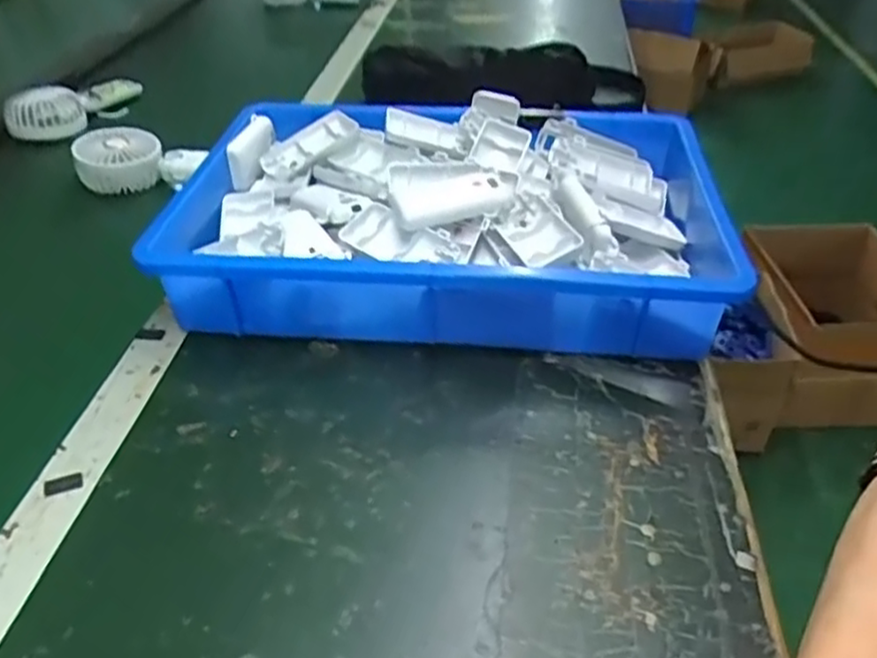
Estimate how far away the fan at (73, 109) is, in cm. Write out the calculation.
Opposite edges: (3, 106), (142, 92)
True span ≈ 17.9 cm
Apparent span = √((142 − 3)² + (106 − 92)²) = 140 px
Focal length ≈ 710 px
Distance = focal length × true span / apparent span = 710 × 17.9 / 140 = 90.8 cm
